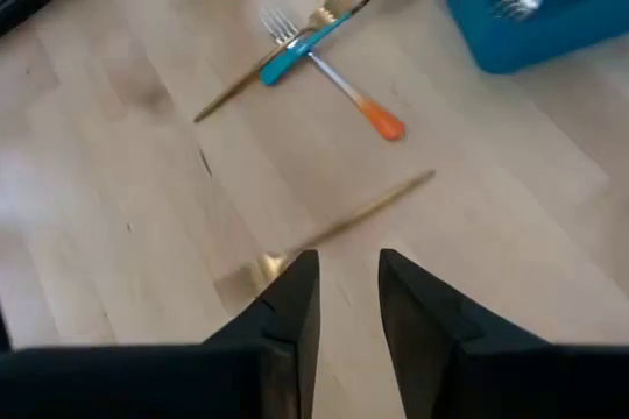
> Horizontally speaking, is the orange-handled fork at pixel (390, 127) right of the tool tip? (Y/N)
Y
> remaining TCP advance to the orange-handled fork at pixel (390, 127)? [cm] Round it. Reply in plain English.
The orange-handled fork at pixel (390, 127) lies ahead of the gripper tips, along the gripper axis, by 21 centimetres.
